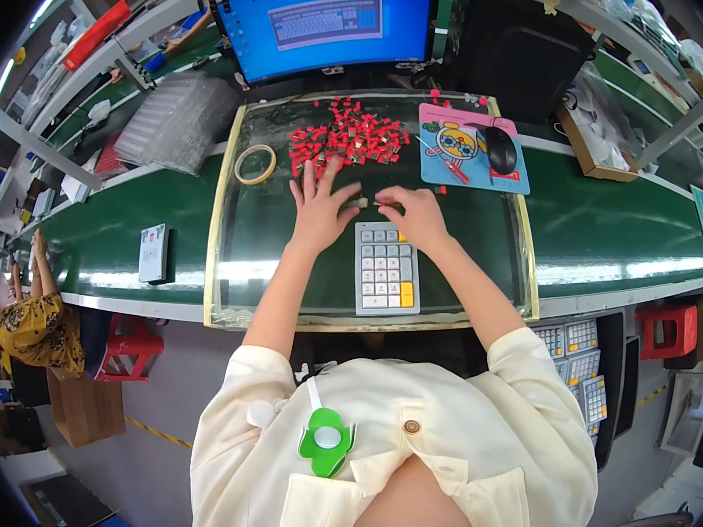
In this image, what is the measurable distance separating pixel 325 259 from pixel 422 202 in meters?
0.559

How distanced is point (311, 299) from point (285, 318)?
559 millimetres

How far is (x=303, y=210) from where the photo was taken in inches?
16.08

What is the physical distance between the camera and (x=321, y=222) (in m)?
0.393

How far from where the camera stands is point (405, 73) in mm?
620

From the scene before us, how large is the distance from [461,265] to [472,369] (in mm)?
255

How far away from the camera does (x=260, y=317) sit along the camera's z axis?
352mm

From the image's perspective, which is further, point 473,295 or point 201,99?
point 201,99

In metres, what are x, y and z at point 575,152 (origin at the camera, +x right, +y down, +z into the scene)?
(0.622, -0.320, 0.521)

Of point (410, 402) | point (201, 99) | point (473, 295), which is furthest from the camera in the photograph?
point (201, 99)

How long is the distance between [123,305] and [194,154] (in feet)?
1.511

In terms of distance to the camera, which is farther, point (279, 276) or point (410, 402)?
point (279, 276)

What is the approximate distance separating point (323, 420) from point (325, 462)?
45 mm

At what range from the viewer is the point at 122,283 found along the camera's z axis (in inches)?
22.91

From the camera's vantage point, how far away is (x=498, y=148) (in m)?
0.424

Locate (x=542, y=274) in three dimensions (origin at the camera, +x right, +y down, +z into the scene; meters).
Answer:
(0.423, 0.022, 0.497)

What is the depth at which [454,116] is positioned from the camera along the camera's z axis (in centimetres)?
46.9

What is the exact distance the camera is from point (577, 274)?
487 millimetres

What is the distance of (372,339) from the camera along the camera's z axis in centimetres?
65.3

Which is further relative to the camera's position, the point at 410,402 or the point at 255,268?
the point at 255,268

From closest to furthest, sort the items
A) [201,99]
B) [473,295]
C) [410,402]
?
[410,402], [473,295], [201,99]

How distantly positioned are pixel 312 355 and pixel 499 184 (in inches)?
19.70

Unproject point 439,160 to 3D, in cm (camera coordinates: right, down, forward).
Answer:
(15.8, -18.8, 45.0)
